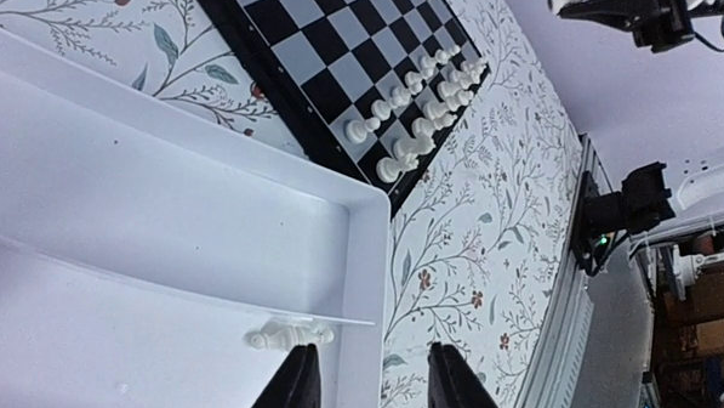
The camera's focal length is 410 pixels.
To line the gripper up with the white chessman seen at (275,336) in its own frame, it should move 2.1 in left and 3.7 in down.
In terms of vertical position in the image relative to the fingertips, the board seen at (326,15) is further up.
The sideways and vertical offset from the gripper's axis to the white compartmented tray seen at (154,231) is 4.3 in left and 1.1 in down.
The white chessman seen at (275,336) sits 5.4 in from the gripper's fingertips.
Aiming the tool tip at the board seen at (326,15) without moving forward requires 1.4 in left and 2.0 in up.
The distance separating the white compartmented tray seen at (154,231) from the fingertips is 5.6 in.
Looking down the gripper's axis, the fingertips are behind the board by 9.9 in.
